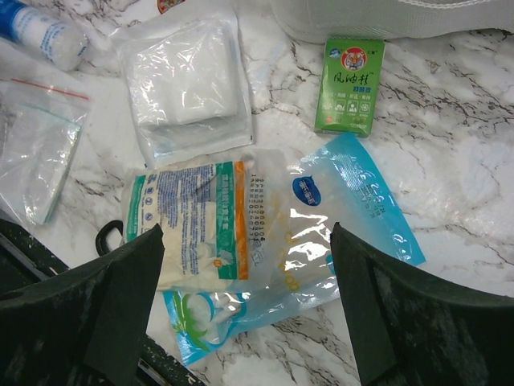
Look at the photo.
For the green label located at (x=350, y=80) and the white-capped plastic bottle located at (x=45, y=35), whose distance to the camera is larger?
white-capped plastic bottle
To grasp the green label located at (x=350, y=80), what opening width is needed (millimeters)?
34
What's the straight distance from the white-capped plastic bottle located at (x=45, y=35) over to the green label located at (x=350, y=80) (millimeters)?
225
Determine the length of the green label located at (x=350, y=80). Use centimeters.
5.7
